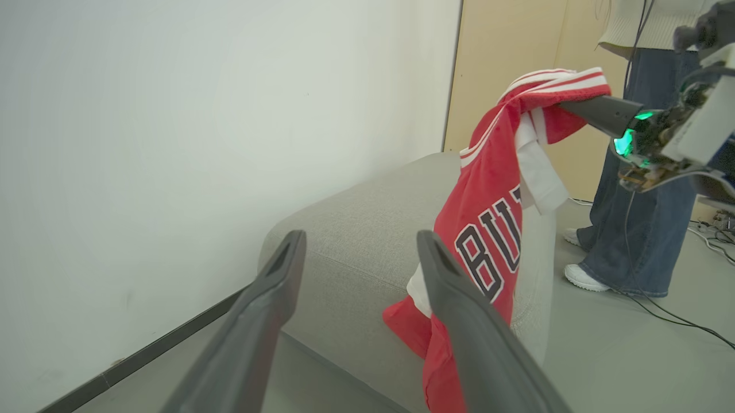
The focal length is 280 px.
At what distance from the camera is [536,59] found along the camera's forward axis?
5.031ft

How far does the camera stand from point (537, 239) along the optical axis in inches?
21.77

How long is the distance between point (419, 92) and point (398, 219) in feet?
3.777

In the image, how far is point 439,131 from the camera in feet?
6.146

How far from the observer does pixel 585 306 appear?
2.768 feet

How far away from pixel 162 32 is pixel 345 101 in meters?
0.594

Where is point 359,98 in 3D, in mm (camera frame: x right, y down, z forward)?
(-23, -399, 1089)

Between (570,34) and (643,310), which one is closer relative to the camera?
(643,310)

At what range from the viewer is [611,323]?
0.771 metres

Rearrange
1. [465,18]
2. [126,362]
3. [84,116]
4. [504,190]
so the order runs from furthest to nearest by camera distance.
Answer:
[465,18] > [126,362] > [84,116] > [504,190]

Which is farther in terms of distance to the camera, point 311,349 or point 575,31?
point 575,31

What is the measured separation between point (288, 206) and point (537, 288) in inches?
28.28

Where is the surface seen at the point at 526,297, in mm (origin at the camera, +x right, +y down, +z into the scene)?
(232, 139, 402)

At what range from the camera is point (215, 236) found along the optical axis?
0.732 metres

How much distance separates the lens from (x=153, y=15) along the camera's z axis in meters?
0.506

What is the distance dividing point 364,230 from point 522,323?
0.285 metres

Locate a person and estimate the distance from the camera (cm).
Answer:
(631, 229), 81.4 cm

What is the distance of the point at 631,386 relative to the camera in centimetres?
58.9
